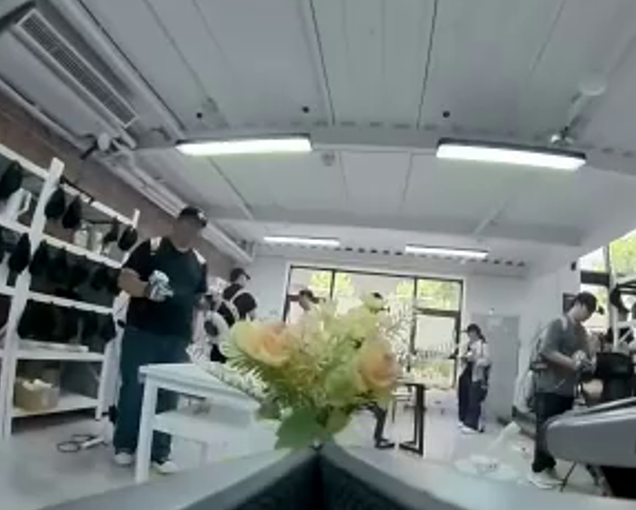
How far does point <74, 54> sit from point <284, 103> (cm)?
170.3
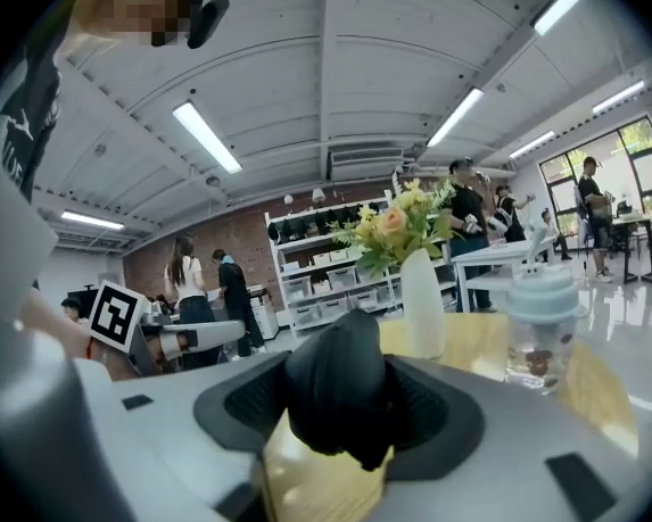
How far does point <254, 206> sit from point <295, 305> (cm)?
213.9
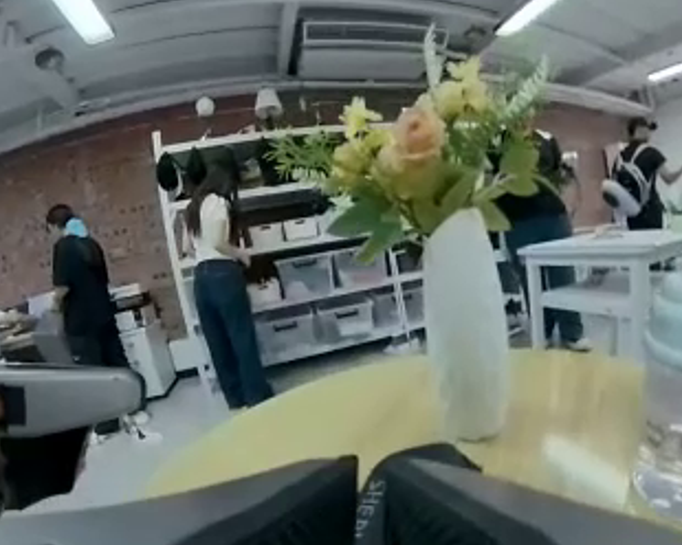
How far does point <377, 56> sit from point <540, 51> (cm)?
214.3
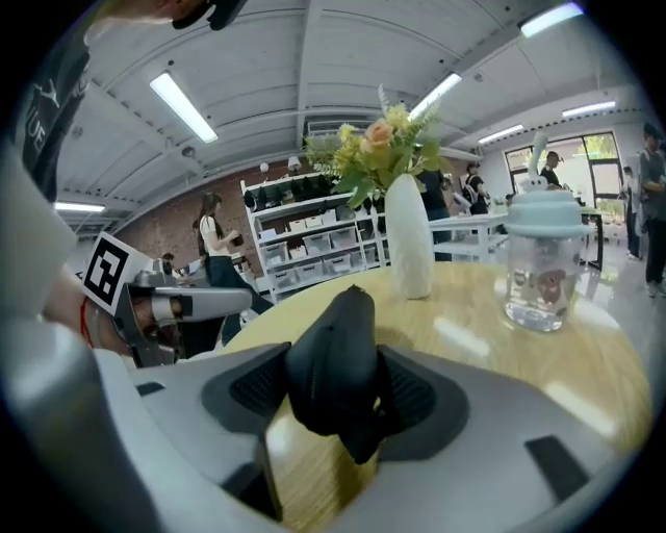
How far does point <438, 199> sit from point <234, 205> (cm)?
338.6
